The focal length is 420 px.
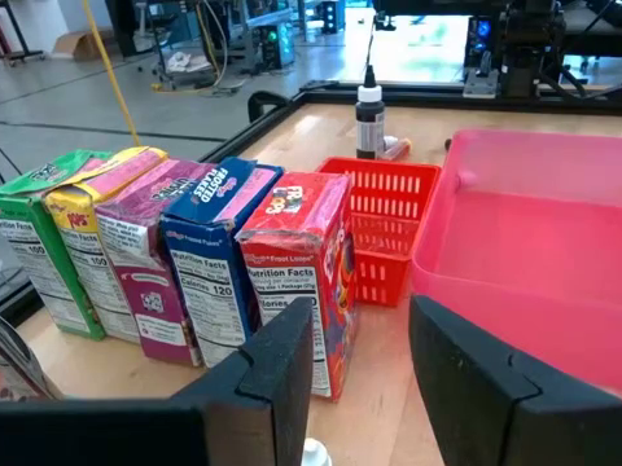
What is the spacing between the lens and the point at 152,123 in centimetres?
361.8

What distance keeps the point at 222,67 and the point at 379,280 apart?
5079mm

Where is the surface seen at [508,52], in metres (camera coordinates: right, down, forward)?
(0.305, -0.279, 0.640)

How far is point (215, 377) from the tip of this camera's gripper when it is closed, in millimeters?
52

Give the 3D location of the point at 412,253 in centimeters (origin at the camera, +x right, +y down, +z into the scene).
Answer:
(6.2, 1.2, 25.4)

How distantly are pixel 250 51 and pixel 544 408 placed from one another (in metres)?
5.457

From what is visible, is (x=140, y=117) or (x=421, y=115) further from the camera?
(x=140, y=117)

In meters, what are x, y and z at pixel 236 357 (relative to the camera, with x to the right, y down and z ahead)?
(-0.013, 0.021, 0.071)

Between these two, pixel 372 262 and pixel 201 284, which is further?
pixel 372 262

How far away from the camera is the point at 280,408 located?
2.56 inches

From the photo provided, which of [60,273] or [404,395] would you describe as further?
[60,273]

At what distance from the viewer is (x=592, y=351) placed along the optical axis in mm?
227

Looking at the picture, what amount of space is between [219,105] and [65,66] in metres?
3.199

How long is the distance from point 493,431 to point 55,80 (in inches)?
247.91

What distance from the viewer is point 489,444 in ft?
0.209

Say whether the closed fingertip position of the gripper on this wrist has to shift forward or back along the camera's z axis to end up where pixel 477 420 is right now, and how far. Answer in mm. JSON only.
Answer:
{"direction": "back", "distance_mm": 42}

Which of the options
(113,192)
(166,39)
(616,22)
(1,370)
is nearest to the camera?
(1,370)

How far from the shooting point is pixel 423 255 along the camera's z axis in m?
0.287

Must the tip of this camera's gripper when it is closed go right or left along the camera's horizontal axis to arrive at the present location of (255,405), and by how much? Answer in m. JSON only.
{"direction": "left", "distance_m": 0.019}

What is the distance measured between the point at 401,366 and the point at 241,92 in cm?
432.7

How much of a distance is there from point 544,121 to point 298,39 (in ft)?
18.342

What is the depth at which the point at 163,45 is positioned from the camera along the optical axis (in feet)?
16.874

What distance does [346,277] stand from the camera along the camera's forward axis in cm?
24.4

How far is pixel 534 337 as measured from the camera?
235 millimetres

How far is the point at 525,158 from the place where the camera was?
416 millimetres

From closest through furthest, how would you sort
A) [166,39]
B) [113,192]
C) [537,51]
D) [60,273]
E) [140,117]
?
[113,192]
[60,273]
[537,51]
[140,117]
[166,39]

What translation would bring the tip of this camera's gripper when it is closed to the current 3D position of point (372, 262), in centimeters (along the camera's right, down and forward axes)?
(2.9, 0.0, 17.3)
